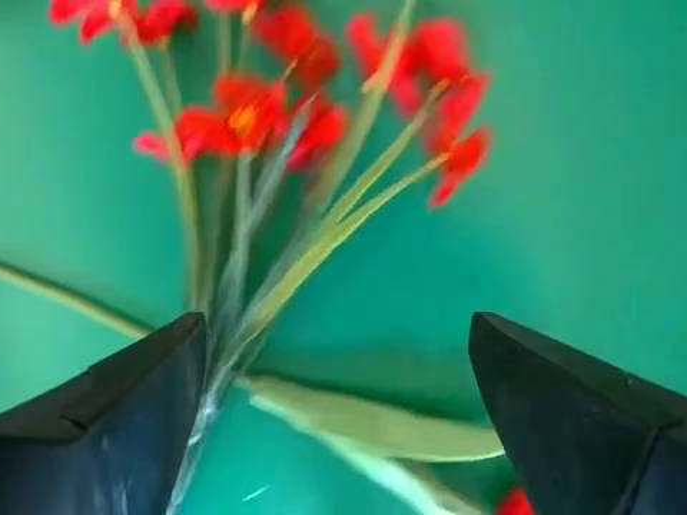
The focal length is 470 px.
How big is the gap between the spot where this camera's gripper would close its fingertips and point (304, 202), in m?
0.108

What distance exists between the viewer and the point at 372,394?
21.9cm

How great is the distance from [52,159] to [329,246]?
144mm

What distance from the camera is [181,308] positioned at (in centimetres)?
21.9

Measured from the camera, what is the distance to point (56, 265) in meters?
0.222

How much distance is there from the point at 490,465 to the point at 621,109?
16.1 centimetres

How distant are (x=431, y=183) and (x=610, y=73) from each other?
79mm

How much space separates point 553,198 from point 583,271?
3.3 cm

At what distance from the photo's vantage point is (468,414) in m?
0.216

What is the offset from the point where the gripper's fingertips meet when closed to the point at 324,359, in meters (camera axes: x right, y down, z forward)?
(-0.009, 0.030, 0.110)

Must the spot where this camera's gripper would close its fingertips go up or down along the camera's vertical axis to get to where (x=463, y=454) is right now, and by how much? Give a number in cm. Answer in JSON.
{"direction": "down", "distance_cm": 7.0}

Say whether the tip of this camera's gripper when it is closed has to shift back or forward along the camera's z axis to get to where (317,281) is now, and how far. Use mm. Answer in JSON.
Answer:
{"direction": "forward", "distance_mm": 104}

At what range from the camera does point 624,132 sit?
0.638 ft

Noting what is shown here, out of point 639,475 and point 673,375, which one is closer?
point 639,475

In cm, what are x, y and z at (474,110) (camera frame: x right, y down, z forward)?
(5.3, -6.1, 19.7)

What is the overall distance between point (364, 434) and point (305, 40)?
17.7 cm

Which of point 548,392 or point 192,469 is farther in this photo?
point 192,469

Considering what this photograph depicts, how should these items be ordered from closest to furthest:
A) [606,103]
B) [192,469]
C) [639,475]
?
[639,475], [606,103], [192,469]

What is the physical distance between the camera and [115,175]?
0.212 metres

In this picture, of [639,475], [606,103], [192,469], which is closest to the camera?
[639,475]

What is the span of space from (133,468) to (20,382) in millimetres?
225

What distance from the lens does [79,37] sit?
0.668 ft

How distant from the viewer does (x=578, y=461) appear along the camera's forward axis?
80 millimetres

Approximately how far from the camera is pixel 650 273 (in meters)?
0.202

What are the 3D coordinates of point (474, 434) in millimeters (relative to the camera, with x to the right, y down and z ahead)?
(58, 79, 215)

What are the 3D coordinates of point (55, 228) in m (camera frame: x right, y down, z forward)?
(-0.146, -0.015, 0.220)

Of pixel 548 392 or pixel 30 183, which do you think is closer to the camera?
pixel 548 392
